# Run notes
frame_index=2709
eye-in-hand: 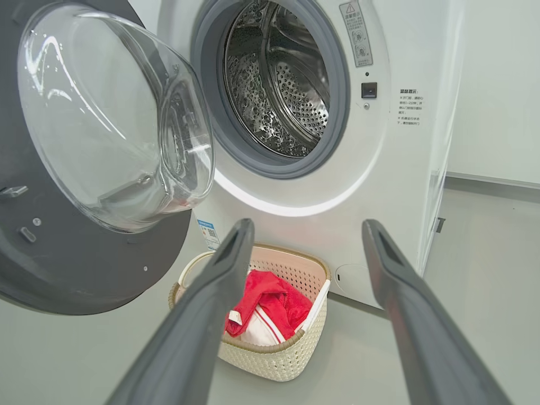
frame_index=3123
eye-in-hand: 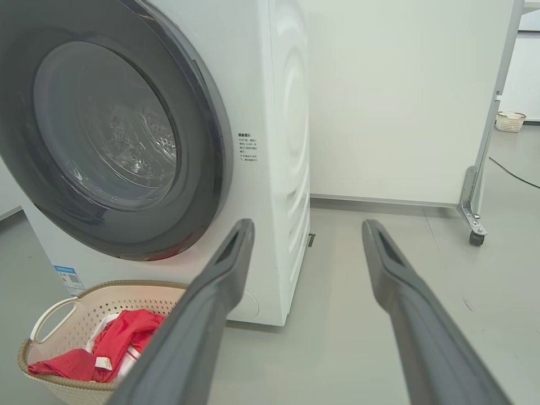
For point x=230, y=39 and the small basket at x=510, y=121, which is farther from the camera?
small basket at x=510, y=121
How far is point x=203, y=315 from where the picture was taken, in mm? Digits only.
72
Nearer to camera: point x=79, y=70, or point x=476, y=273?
point x=79, y=70
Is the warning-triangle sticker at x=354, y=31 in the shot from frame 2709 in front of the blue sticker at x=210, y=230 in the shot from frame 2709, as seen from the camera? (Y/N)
Y.
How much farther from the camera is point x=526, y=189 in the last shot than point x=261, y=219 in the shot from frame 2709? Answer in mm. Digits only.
498
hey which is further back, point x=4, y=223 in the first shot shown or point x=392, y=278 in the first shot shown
point x=4, y=223 in the first shot shown
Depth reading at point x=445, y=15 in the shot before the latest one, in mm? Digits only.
294
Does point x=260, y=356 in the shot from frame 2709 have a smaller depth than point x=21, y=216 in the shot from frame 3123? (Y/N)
Y.
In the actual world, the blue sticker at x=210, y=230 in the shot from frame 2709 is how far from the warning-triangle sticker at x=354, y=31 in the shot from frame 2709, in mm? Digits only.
568
